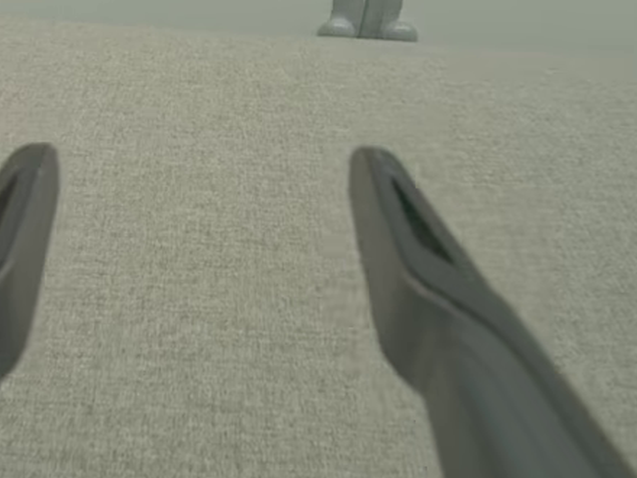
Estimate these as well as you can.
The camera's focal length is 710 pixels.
Point (x=526, y=151) or point (x=212, y=273): which one is farther away from the camera?

Point (x=526, y=151)

Calculate the distance from point (x=203, y=351) to point (x=212, y=273).

Approximately 3.3 cm

Camera-wise, point (x=203, y=351) or point (x=414, y=86), which is closer?

Point (x=203, y=351)

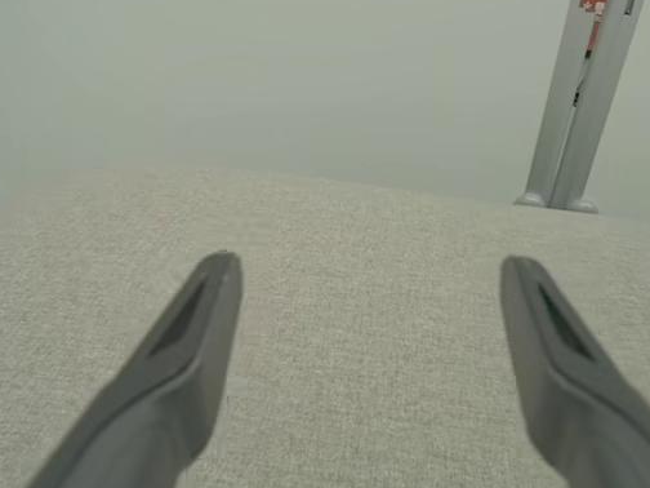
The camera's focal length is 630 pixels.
Point (x=17, y=44) or point (x=271, y=427): which one is farther away from the camera?

Point (x=17, y=44)

Calculate the distance from point (x=31, y=107) to point (x=595, y=56).

Approximately 67.9 cm

Camera-wise, point (x=31, y=107) or point (x=404, y=349), which is closer?

Point (x=404, y=349)

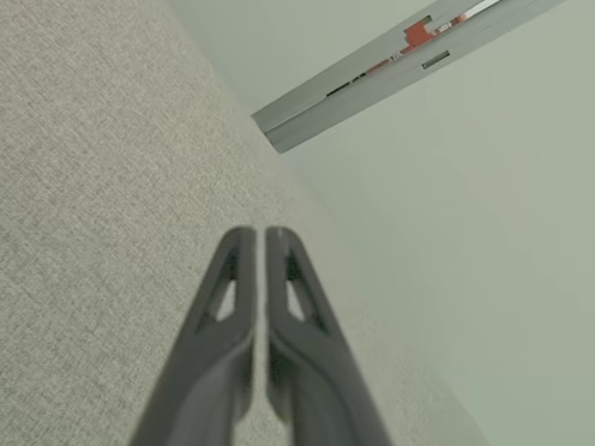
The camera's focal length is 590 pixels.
Point (x=94, y=270) or point (x=544, y=366): which one is farther away from the camera?

Point (x=544, y=366)

Calculate the distance from point (x=461, y=178) to point (x=56, y=83).

Approximately 65.3 cm

Camera-wise, point (x=179, y=216) or point (x=337, y=193), which is closer?

Point (x=179, y=216)

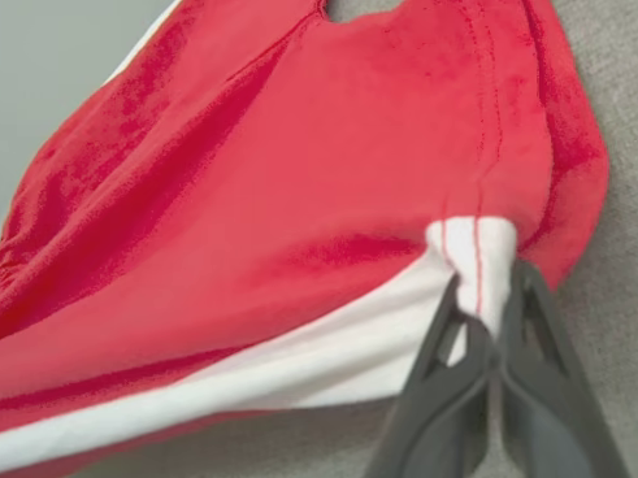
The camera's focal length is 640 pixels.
Point (x=304, y=138) or point (x=508, y=134): which one is farther away from the camera?

Point (x=304, y=138)

Calculate the distance from the garment @ (x=319, y=155) to point (x=446, y=137).

Approximately 5.6 cm

Camera-wise, point (x=445, y=181) or the garment @ (x=319, y=155), which is closer?

Point (x=445, y=181)

